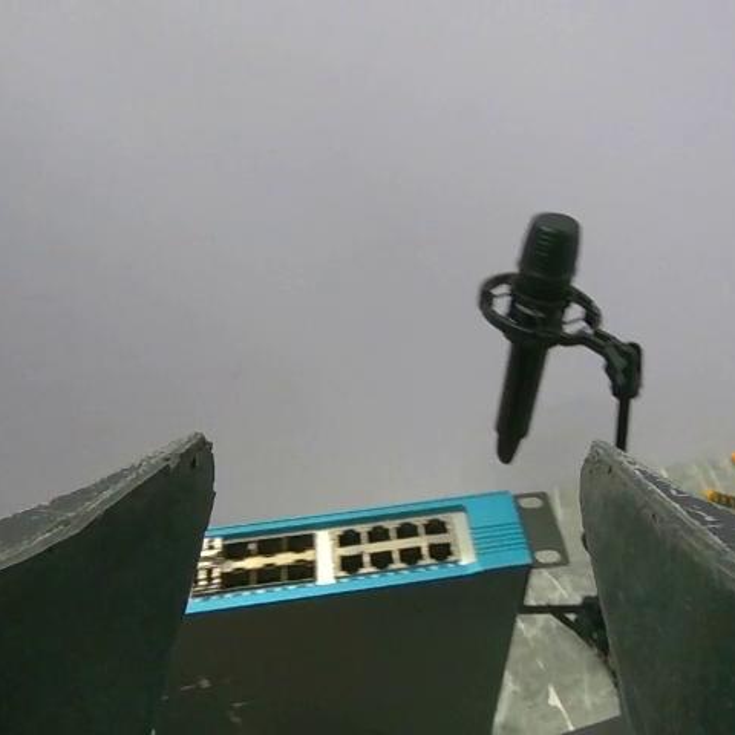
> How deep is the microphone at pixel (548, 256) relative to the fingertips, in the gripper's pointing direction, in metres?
0.282 m
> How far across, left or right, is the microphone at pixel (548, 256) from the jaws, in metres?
0.092 m to the right
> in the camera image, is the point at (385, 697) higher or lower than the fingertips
lower
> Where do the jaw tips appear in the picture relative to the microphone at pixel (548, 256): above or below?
below
